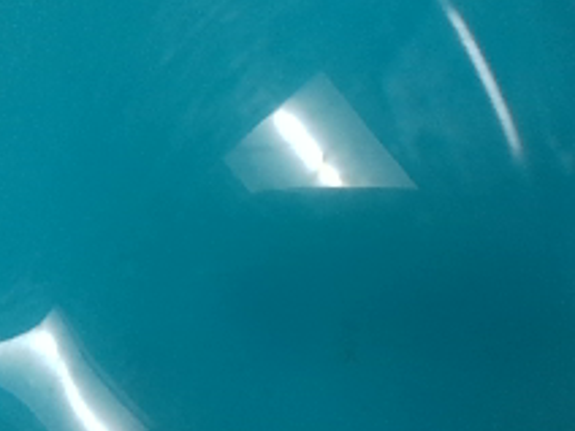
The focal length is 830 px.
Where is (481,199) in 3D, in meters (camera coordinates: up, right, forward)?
(0.001, 0.018, 0.076)

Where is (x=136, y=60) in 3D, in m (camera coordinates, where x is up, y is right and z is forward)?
(0.017, -0.016, 0.091)

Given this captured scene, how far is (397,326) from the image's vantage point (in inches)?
3.19

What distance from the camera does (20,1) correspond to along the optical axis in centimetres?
9.6

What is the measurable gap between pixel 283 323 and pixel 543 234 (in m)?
0.028

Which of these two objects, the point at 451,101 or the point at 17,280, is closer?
the point at 451,101

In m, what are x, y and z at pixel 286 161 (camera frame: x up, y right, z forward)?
(0.006, 0.000, 0.085)

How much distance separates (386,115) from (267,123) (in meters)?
0.013

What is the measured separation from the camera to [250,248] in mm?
87

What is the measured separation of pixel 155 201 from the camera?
0.092 m

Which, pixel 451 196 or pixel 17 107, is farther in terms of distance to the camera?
pixel 17 107

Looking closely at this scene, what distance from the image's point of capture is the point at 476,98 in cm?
7.5

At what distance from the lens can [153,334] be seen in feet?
0.305

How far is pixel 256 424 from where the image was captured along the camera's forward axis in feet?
0.291

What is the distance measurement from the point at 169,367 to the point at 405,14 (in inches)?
1.79

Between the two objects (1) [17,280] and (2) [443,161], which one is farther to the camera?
(1) [17,280]

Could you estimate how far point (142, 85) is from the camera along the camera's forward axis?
0.299ft

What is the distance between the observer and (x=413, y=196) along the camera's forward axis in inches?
3.12

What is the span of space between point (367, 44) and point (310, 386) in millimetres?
35
